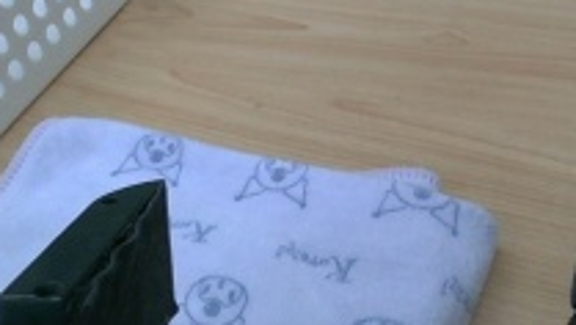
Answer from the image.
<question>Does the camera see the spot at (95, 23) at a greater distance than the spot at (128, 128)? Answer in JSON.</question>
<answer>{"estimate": true}</answer>
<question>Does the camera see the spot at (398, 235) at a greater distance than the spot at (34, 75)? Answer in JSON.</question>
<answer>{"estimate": false}</answer>
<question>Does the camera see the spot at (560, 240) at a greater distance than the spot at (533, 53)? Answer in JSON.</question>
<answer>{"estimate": false}</answer>
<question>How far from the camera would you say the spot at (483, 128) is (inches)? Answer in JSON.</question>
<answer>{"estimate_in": 10}</answer>
